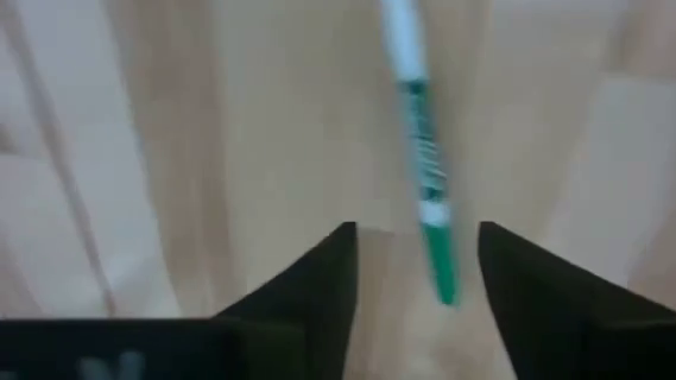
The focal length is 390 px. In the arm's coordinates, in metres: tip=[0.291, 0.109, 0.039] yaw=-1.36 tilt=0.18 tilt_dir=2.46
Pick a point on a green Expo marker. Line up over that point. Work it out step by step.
Green Expo marker: pixel (402, 27)
Spot straight below the gripper: (425, 160)
Offset right in the picture ≈ -0.010 m
Offset up in the picture ≈ 0.049 m
Picture right, in the arm's axes = (cos(yaw), sin(yaw)) = (cos(-1.36), sin(-1.36)) = (0.209, -0.978)
Picture up, in the arm's axes = (-sin(yaw), cos(yaw)) = (0.978, 0.209)
Move = offset right × picture right + offset up × picture up = -0.010 × (0.209, -0.978) + 0.049 × (0.978, 0.209) = (0.046, 0.020) m
Target = tip + move = (0.291, 0.109) + (0.046, 0.020) = (0.337, 0.129) m
Distance to move = √(0.046² + 0.020²) = 0.050 m
Lined up before the move (within 0.02 m)? 0.050 ≥ 0.02, so no
